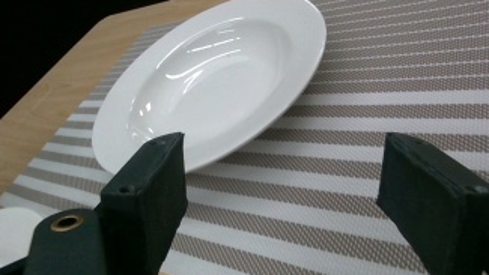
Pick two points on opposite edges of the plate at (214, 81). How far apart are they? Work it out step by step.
True size: about 20.3 cm
Edge pixels: (102, 166), (315, 7)
Size in pixels = sqrt((315 - 102)^2 + (166 - 7)^2) = 266 px
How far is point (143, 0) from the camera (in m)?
1.411
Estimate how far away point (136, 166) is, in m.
0.080
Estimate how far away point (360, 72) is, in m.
0.240
